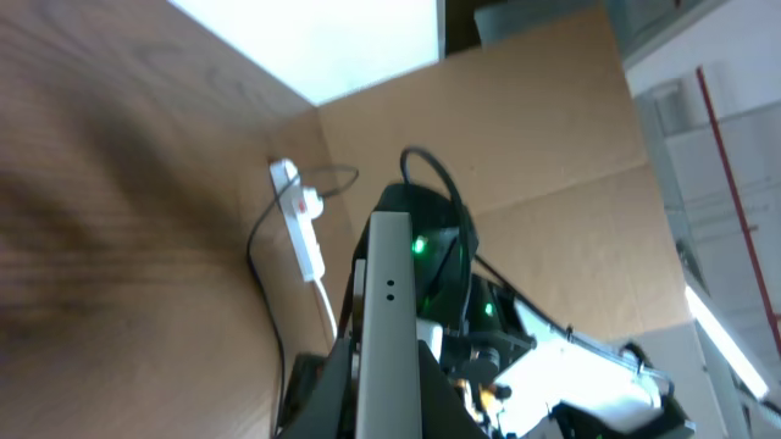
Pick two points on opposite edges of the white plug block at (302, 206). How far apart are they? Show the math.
Physical size ≈ 20.8 cm
Edges: (287, 160), (324, 274)
Size in the image = √((324 - 287)² + (274 - 160)²) = 120 px
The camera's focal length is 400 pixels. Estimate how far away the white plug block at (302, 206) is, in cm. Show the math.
Depth = focal length × physical size / size in the image = 400 × 20.8 / 120 = 69.3 cm
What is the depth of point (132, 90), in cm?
39.5
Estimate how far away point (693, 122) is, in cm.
280.5
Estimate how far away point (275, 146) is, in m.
0.728
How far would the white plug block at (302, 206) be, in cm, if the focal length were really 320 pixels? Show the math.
Depth = focal length × physical size / size in the image = 320 × 20.8 / 120 = 55.5 cm
